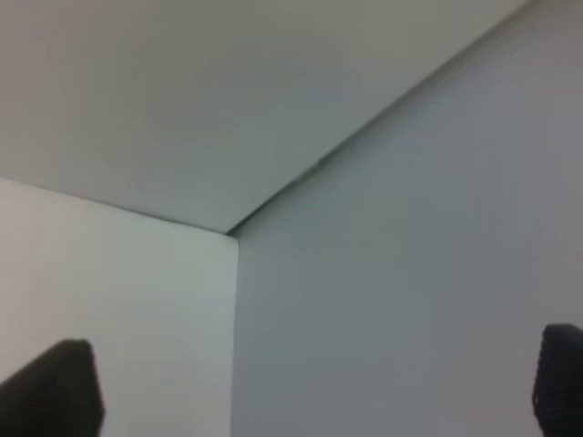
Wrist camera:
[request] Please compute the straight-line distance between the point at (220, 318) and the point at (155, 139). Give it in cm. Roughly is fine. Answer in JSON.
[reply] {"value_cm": 25}
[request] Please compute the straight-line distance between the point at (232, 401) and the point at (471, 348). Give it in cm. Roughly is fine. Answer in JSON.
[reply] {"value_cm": 34}
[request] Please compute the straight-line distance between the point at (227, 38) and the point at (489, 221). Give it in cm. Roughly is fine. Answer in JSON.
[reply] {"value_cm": 25}
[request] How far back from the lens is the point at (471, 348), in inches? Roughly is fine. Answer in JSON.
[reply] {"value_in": 16}
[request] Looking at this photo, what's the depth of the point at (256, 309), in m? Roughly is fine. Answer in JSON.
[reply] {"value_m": 0.67}
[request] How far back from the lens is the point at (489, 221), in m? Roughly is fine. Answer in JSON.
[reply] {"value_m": 0.43}
